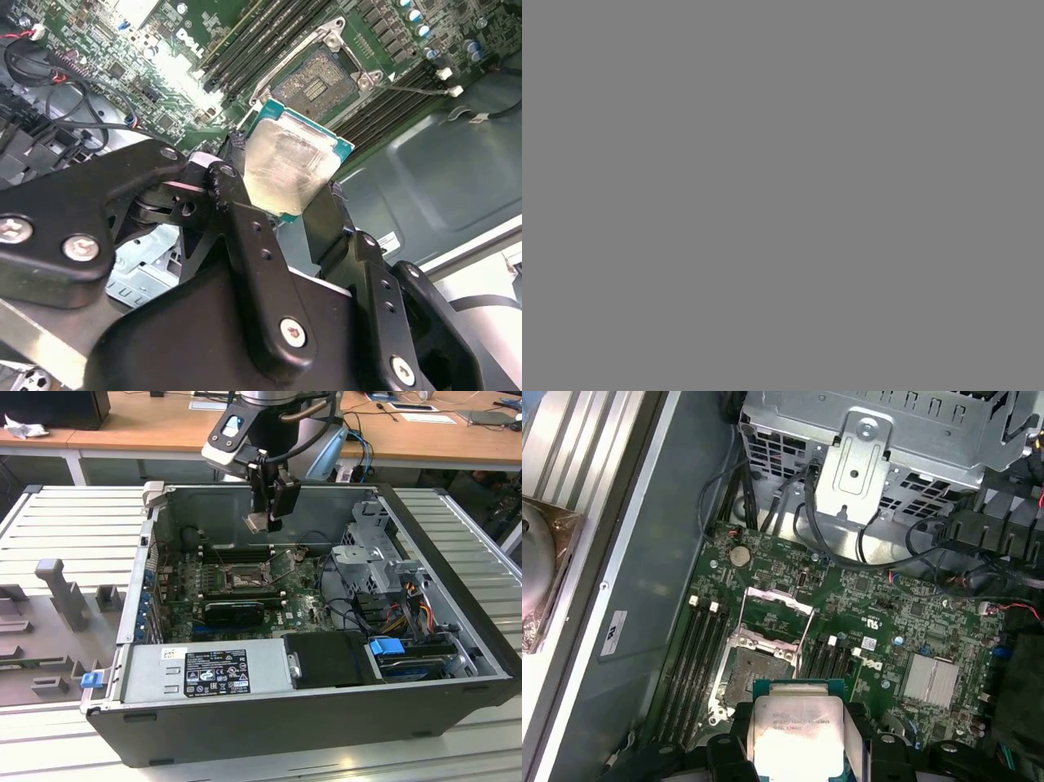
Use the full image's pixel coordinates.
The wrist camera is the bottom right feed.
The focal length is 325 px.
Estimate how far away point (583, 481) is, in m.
0.358
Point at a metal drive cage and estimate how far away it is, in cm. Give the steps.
Pixel: (873, 448)
Opposite edges: (749, 459), (1018, 459)
Size in the image = 1018 - 749 = 269 px
Real size ~ 21.6 cm
Depth = focal length * real size / size in the image = 325 * 21.6 / 269 = 26.1 cm
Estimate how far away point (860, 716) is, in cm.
13.7
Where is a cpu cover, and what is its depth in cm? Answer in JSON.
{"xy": [784, 598], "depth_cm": 31.5}
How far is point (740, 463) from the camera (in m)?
0.317
